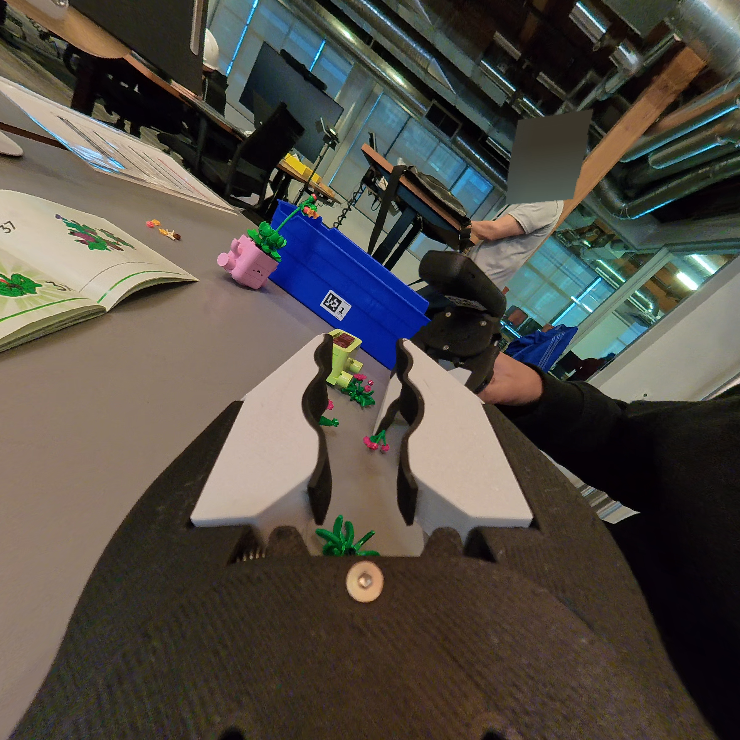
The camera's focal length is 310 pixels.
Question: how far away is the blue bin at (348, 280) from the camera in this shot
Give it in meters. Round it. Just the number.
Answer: 0.45

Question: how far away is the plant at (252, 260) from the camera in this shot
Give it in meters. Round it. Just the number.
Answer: 0.37

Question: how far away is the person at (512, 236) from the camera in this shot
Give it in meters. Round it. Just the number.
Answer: 1.88

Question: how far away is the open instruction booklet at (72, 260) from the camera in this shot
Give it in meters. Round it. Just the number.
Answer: 0.22

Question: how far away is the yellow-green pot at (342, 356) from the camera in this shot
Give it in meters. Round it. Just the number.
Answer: 0.32

